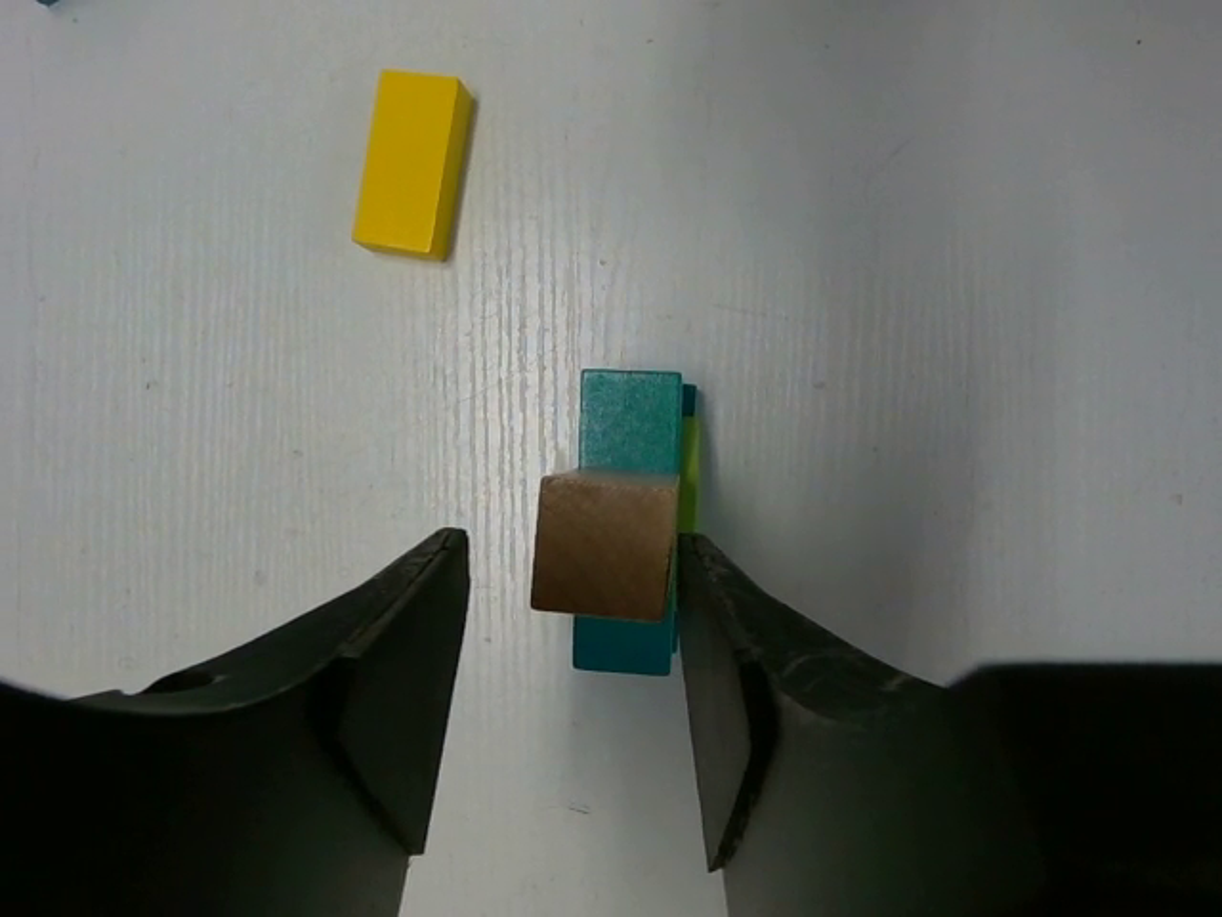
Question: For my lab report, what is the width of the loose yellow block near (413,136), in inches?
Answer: 1.1in.

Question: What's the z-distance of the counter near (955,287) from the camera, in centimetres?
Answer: 20.8cm.

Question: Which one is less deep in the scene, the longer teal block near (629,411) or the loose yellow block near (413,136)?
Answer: The longer teal block.

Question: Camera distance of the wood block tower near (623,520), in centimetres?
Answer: 13.4cm.

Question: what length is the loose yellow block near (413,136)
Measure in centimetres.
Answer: 5.1cm.

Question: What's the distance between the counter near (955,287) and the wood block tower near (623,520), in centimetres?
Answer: 13.5cm.

